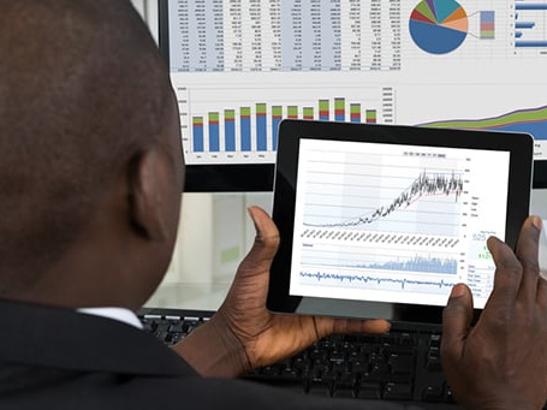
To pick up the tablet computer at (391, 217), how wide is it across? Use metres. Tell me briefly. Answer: Just about 0.24 m.
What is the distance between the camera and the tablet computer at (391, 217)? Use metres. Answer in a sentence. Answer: That's 1.56 m.
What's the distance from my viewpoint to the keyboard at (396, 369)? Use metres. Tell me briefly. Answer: Somewhere near 1.53 m.
